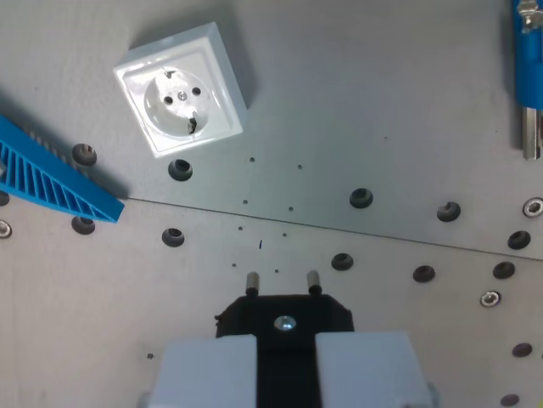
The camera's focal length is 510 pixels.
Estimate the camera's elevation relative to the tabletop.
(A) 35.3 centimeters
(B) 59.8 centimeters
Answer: (A)
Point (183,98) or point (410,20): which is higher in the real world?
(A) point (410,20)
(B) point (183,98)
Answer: (B)
